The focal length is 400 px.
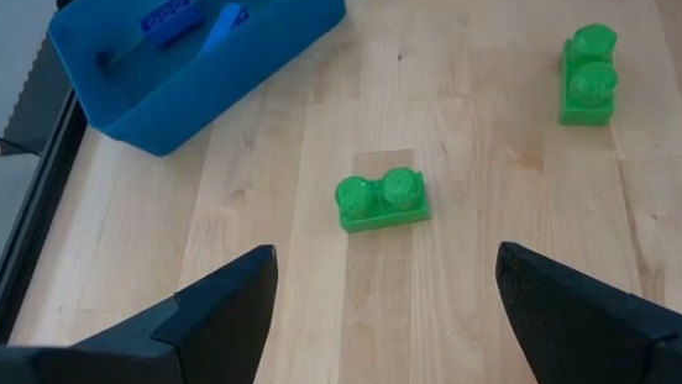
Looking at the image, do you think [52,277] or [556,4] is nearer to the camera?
[556,4]

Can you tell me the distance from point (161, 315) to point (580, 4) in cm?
38.2

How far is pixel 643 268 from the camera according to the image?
0.236 metres

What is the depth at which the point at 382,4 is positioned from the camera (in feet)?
1.253

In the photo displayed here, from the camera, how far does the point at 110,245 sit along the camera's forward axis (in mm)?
359

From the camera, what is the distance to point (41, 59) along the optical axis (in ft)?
6.606

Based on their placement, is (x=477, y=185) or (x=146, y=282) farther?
(x=146, y=282)

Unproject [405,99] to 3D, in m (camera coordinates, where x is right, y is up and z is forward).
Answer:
(0.054, 0.077, 0.333)

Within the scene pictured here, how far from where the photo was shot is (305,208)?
31.9 centimetres

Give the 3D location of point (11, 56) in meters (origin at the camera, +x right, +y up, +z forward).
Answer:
(-1.692, 0.698, 2.095)

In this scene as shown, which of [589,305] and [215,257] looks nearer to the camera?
[589,305]

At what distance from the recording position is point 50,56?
6.569ft

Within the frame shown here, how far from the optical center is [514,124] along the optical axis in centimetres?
29.7

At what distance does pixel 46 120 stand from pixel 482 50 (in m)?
2.082

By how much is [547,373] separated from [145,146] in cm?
35.8

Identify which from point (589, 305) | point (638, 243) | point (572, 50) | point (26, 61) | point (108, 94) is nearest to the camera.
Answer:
point (589, 305)

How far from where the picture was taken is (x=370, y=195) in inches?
10.60

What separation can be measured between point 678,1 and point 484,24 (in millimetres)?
141

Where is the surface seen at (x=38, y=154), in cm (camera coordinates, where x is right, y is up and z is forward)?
(-130.3, 15.9, 174.8)

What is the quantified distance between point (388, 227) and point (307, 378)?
0.117 m

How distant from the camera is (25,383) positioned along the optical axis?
0.036 metres

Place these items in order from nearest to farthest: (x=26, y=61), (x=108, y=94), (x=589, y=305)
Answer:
(x=589, y=305) → (x=108, y=94) → (x=26, y=61)

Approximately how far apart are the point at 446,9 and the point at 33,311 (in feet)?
1.486
